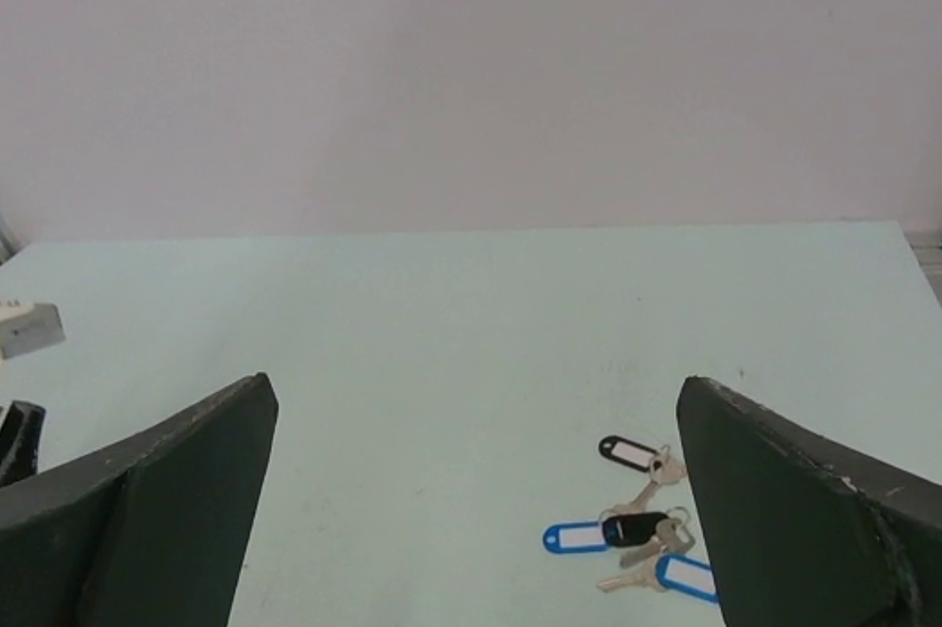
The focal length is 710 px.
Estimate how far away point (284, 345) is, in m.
0.698
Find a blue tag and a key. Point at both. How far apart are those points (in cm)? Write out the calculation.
Blue tag: pixel (577, 538), depth ≈ 47.4 cm
Key: pixel (642, 575), depth ≈ 44.6 cm
Difference across the image ≈ 4.1 cm
Depth difference = 47.4 - 44.6 = 2.8 cm
Total distance = √(difference across the image² + depth difference²) = √(4.1² + 2.8²) = 5.0 cm
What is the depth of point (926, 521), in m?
0.073
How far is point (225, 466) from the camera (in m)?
0.122
